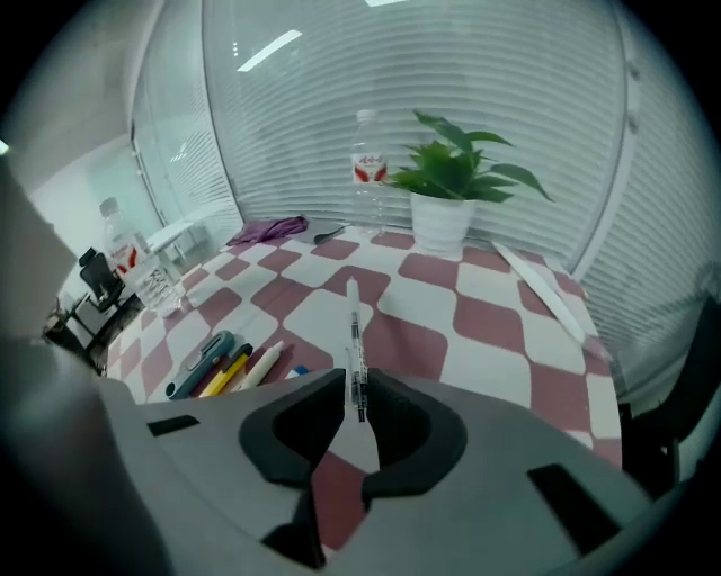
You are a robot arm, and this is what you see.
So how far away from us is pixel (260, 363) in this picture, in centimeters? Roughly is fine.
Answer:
14 cm
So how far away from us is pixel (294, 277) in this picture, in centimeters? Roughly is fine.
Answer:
26 cm
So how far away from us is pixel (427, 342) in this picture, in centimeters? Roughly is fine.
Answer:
16 cm
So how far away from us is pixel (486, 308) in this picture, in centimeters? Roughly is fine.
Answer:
18 cm
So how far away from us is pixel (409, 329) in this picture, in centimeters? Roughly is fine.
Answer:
17 cm
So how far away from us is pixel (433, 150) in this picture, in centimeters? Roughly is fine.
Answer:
19 cm
